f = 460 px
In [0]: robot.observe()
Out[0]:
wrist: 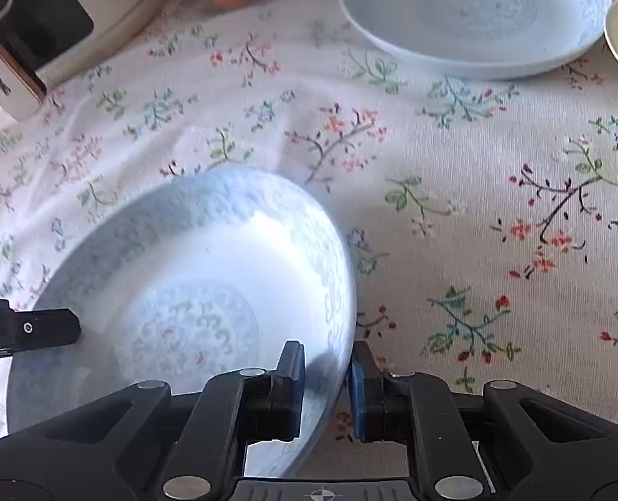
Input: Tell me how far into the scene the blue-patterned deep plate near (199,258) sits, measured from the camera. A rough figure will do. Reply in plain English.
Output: Approximately 8 in.
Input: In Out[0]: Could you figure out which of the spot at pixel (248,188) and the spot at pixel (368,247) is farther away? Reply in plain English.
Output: My answer is the spot at pixel (368,247).
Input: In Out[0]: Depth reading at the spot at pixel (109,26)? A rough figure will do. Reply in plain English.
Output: About 13 in.
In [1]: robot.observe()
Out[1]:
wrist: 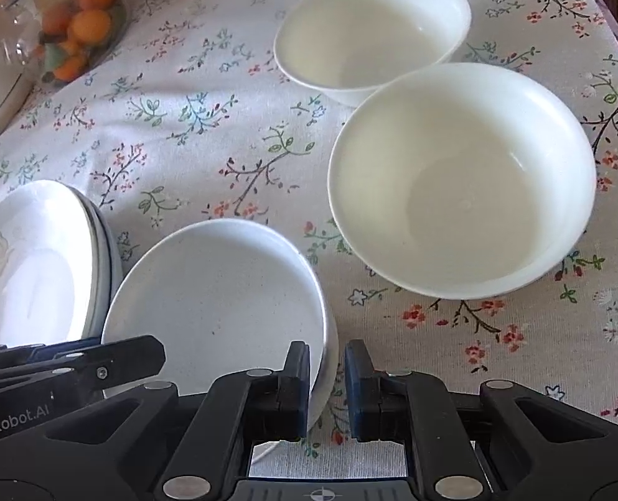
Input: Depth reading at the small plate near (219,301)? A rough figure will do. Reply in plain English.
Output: Its depth is about 7 in.
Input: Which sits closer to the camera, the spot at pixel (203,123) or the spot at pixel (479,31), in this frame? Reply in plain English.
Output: It's the spot at pixel (479,31).
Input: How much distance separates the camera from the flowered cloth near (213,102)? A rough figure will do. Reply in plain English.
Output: It's about 12 in away.
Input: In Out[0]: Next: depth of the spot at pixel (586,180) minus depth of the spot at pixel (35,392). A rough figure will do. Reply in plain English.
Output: Around 1 in deeper.
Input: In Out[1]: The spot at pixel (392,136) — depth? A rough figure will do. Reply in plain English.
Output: Maybe 9 in.
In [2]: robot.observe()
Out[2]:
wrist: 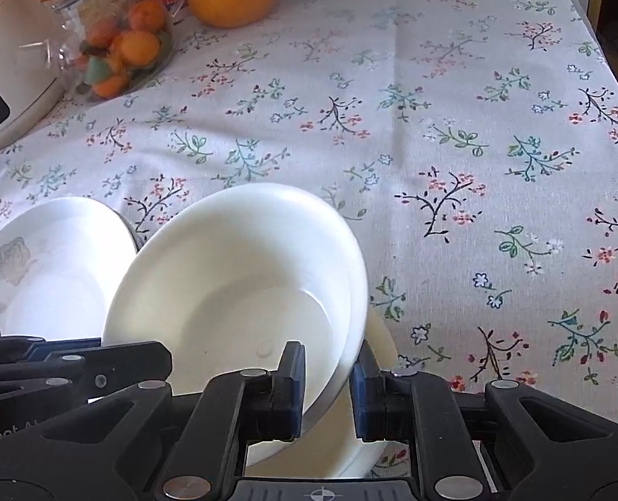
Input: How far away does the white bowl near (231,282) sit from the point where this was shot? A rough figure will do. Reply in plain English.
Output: Roughly 7 in.
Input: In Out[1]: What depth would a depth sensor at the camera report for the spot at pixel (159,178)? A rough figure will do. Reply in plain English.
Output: Around 12 in.
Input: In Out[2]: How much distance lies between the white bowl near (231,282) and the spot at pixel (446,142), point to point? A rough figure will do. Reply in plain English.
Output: It's about 8 in.
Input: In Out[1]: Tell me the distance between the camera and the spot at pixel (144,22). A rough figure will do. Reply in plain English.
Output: Depth: 16 in.
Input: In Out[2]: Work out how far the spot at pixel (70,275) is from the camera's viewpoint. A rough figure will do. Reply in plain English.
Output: Looks like 11 in.
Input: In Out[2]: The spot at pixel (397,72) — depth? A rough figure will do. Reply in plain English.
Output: About 14 in from the camera.
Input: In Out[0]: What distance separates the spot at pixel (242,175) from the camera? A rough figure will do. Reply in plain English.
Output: Roughly 7 in.
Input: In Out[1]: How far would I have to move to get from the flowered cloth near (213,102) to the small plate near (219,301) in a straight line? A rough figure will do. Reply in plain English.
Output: Straight line: 7 in.
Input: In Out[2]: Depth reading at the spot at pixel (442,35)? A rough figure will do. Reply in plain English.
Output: Close to 15 in.
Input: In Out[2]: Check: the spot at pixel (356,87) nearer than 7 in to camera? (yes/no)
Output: No.
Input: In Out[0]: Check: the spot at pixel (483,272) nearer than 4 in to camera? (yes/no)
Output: No.
